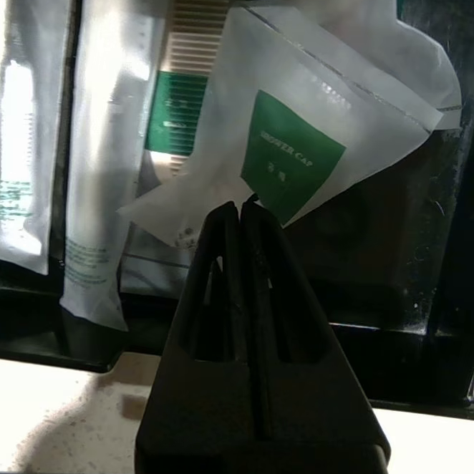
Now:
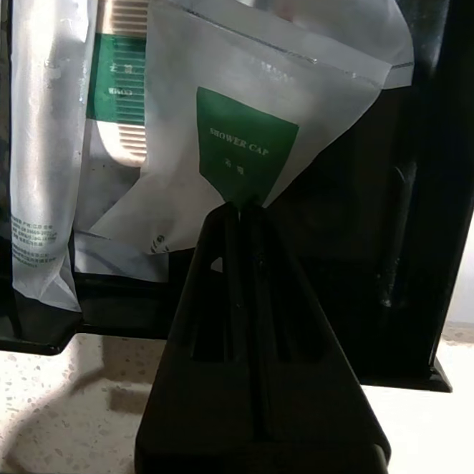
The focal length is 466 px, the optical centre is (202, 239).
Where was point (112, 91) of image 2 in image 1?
[166, 124]
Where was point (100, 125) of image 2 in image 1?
[153, 155]
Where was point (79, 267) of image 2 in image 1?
[125, 288]
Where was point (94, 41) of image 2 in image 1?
[155, 79]
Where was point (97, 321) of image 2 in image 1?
[142, 340]
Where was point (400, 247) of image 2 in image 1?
[438, 277]
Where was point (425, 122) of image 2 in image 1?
[466, 159]
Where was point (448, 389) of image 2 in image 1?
out of view
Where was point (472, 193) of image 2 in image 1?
out of view
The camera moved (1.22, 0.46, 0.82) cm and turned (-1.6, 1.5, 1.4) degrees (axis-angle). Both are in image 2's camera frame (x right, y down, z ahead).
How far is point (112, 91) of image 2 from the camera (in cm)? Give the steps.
Same point in image 1: (166, 124)
Lens distortion: small
Without the rotation = (166, 124) rotated by (1.6, -1.5, -1.4) degrees = (150, 111)
Disparity in x = 150 - 112 = 38 px
Pixels from centre = 150 - 202 = -52 px
Depth = (focal length * move right - pixels from centre * move ahead) / disparity = (466 * 1.22 - (-52) * 0.82) / 38 = (568.52 - (-42.64)) / 38 = 611.16 / 38 = 16.1 cm
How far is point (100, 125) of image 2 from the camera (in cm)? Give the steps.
Same point in image 1: (153, 155)
Lens distortion: small
Without the rotation = (153, 155) rotated by (1.6, -1.5, -1.4) degrees = (138, 143)
Disparity in x = 138 - 100 = 38 px
Pixels from centre = 138 - 202 = -64 px
Depth = (focal length * move right - pixels from centre * move ahead) / disparity = (466 * 1.22 - (-64) * 0.82) / 38 = (568.52 - (-52.48)) / 38 = 621 / 38 = 16.3 cm
